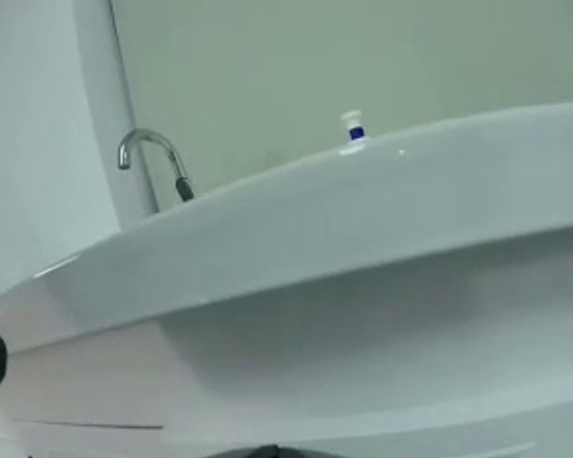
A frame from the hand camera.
Query: How much farther away does the spot at pixel x=265, y=95 sit than the spot at pixel x=376, y=340, in m? Round it.
Result: 0.61m
Query: The spot seen at x=514, y=445 — depth, in m? Round it.
Result: 0.12m
Query: What distance separates the spot at pixel x=311, y=419 from the camera, in m? Round it.
Result: 0.15m
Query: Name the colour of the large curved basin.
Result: White
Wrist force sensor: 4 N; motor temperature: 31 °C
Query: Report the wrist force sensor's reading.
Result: 4 N
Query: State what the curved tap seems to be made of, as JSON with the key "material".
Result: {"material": "metal"}
Query: Find the depth of the spot at pixel x=42, y=449. (in m) Round it.
Result: 0.24m
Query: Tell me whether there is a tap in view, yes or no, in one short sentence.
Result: Yes, there is a tap in view.
